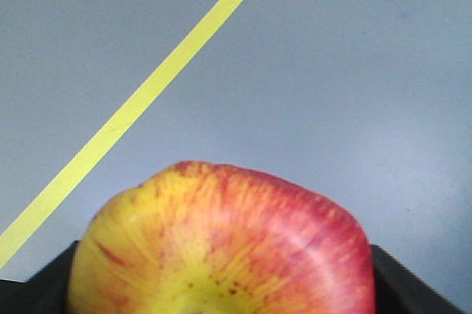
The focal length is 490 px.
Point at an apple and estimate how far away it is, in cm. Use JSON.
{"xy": [222, 285], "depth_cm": 9.3}
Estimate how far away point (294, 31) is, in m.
1.363
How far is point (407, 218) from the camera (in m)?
1.144
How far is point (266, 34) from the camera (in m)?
1.358
